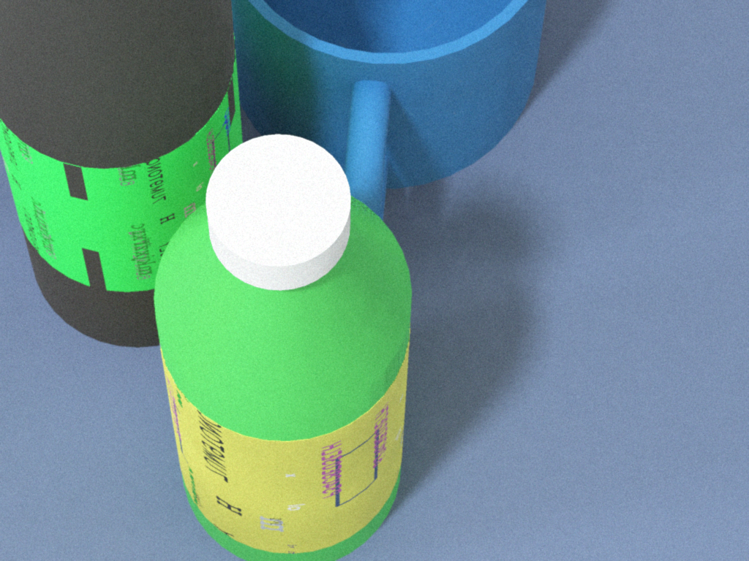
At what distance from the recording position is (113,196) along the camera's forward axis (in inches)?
25.53

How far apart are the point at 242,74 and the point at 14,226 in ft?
0.25

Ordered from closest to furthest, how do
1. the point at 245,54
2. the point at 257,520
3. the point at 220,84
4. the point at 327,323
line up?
the point at 327,323 < the point at 220,84 < the point at 257,520 < the point at 245,54

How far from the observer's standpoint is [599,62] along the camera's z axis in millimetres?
775

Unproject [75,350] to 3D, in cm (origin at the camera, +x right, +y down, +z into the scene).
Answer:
(-8.1, 1.9, 74.0)

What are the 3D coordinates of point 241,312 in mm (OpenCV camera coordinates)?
(-28, 7, 588)

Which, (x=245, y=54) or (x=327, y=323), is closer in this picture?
(x=327, y=323)

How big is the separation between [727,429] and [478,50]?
0.411ft

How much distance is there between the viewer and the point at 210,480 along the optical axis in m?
0.67

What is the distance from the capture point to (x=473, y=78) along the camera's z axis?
0.71 metres

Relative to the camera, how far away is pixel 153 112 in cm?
61.4

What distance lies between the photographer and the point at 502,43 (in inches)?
27.71

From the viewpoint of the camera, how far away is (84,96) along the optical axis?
1.990 ft

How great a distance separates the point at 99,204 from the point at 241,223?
9.4cm

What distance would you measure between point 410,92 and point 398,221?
0.06 metres

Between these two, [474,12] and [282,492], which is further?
[474,12]

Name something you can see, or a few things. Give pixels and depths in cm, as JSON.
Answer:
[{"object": "bottle", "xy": [285, 355], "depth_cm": 59.4}]

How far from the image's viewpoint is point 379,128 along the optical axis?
0.69 meters
